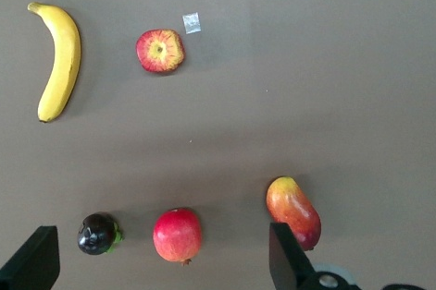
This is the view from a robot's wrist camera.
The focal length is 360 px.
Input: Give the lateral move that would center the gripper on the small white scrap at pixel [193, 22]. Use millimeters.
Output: Approximately 16mm right.
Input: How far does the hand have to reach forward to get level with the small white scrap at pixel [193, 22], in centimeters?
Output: 41.7cm from the fingertips.
